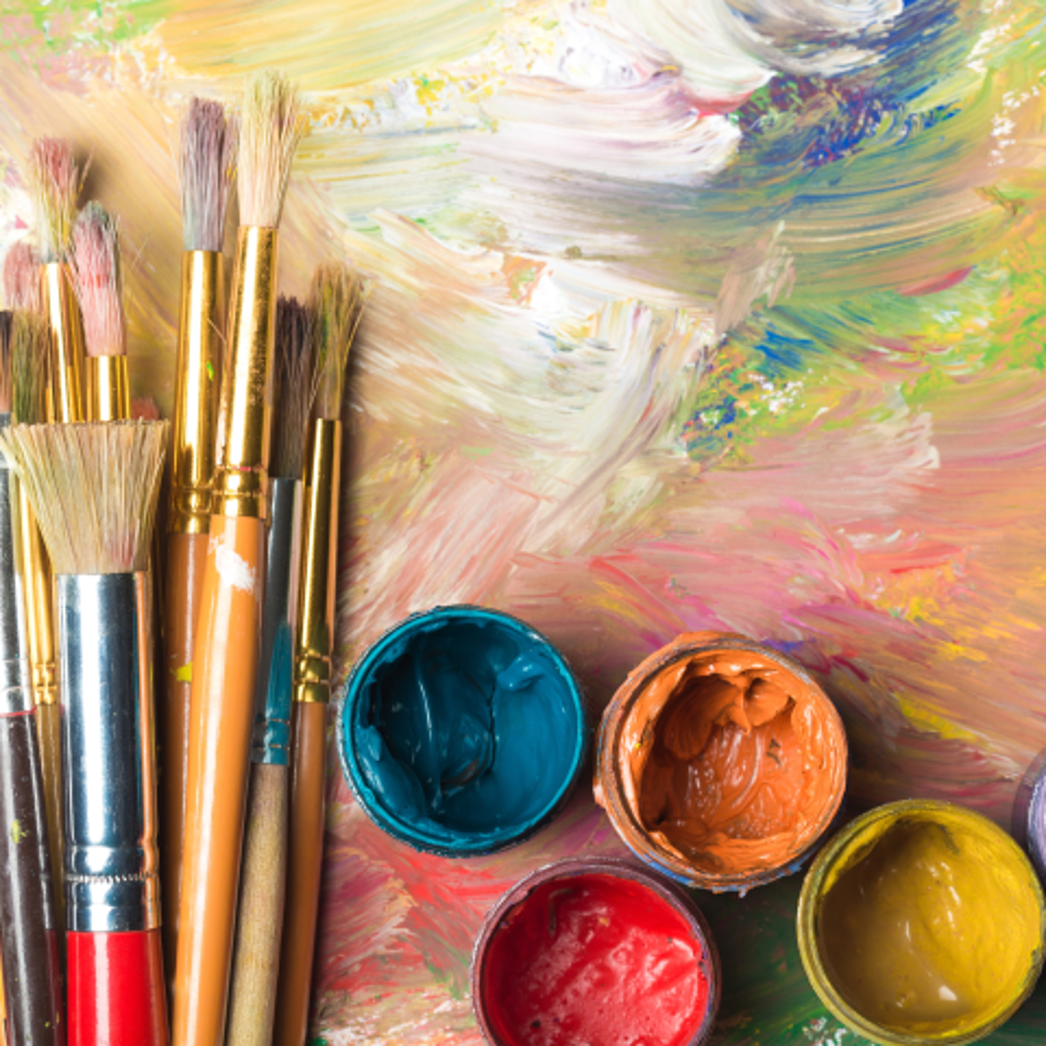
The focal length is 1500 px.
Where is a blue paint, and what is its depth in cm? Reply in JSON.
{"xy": [463, 731], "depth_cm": 23.5}
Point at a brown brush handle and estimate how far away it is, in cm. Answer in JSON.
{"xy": [177, 722], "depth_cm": 22.6}
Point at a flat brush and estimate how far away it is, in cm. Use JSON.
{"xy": [192, 465], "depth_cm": 22.5}
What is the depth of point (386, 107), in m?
0.24
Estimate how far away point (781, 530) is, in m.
0.24
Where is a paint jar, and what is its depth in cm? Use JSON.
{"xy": [720, 761], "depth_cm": 23.5}
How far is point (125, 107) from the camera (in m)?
0.25
